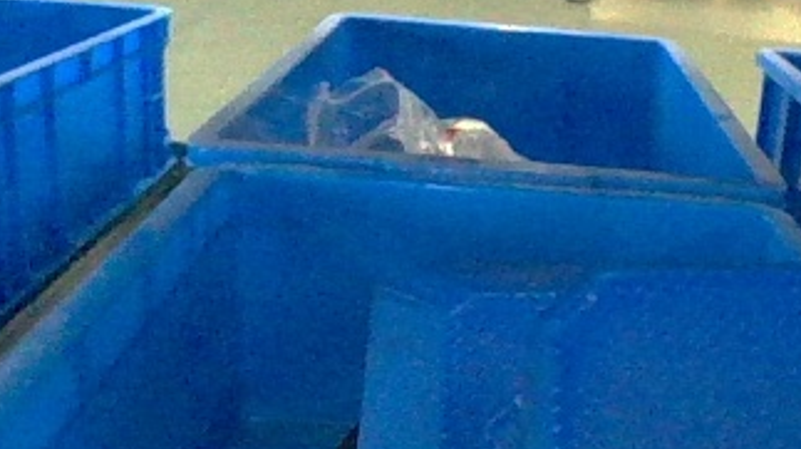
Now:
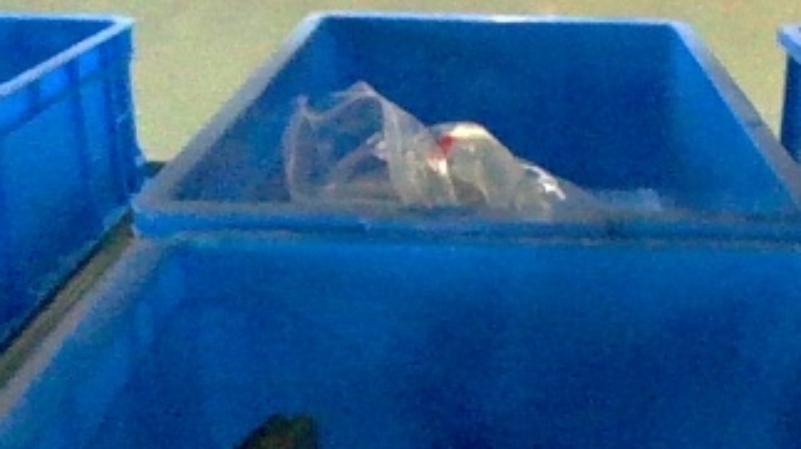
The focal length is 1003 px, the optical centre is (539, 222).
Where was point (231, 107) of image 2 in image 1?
[266, 79]
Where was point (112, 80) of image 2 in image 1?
[149, 61]
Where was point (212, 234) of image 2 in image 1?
[255, 165]
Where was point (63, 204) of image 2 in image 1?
[101, 166]
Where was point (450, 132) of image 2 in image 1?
[454, 125]
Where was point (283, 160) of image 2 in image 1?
[306, 134]
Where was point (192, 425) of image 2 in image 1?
[227, 328]
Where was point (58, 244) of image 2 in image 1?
[94, 201]
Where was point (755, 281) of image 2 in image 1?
[714, 230]
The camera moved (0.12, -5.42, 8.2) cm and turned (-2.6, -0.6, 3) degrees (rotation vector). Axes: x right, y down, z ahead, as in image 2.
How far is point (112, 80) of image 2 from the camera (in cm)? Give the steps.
Match in image 1: (149, 61)
Lens distortion: small
Without the rotation = (149, 61) rotated by (2.6, 0.6, -3) degrees = (149, 35)
Shift in y = 35 - 80 = -45 px
Pixels from centre = 35 - 222 = -187 px
Depth = (focal length × move down - pixels from centre × move ahead) / shift = (1003 × (-5.42) - (-187) × 8.2) / (-45) = (-5436.26 - (-1533.4)) / (-45) = -3902.86 / (-45) = 86.7 cm
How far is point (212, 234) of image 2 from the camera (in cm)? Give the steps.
Match in image 1: (255, 165)
Lens distortion: small
Without the rotation = (255, 165) rotated by (2.6, 0.6, -3) degrees = (262, 134)
Shift in y = 134 - 234 = -100 px
Pixels from centre = 134 - 222 = -88 px
Depth = (focal length × move down - pixels from centre × move ahead) / shift = (1003 × (-5.42) - (-88) × 8.2) / (-100) = (-5436.26 - (-721.6)) / (-100) = -4714.66 / (-100) = 47.1 cm
